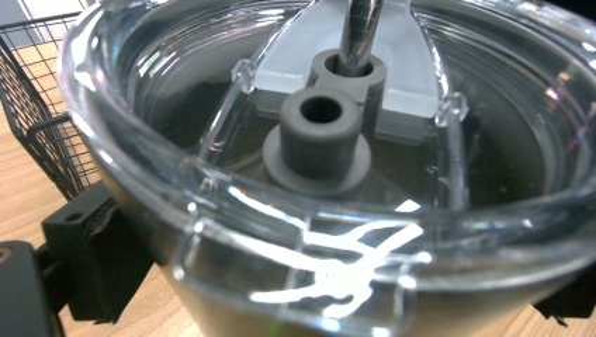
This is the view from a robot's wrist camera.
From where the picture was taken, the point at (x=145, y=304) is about 6.8 inches away.
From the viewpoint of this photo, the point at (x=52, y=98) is 11.4 inches away.
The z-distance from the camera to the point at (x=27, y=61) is 13.3 inches.
